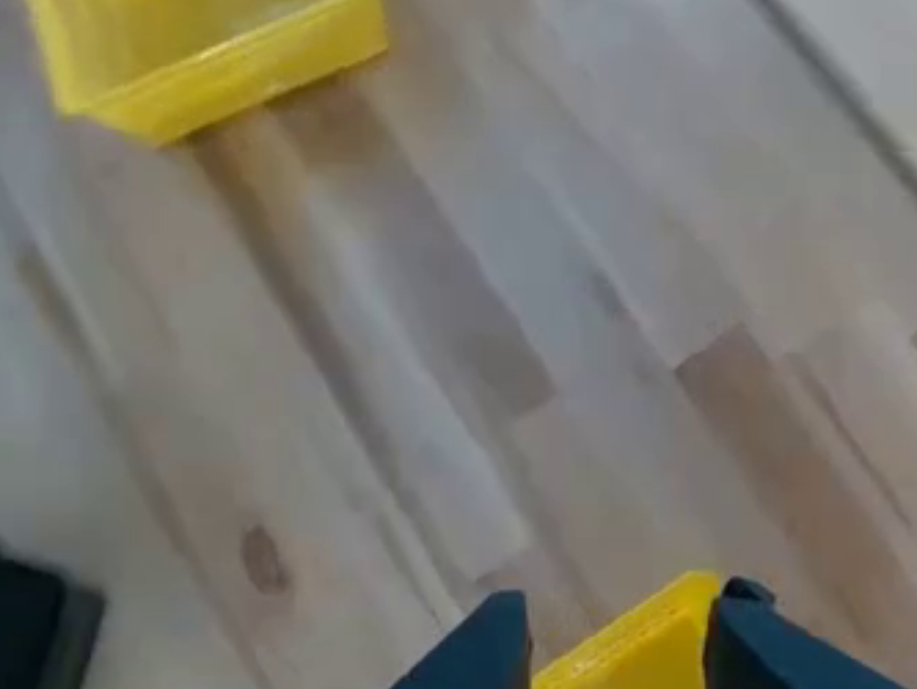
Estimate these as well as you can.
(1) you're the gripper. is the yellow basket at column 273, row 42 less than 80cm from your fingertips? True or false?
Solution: true
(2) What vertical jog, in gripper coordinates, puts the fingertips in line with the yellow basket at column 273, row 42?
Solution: up: 9.6cm
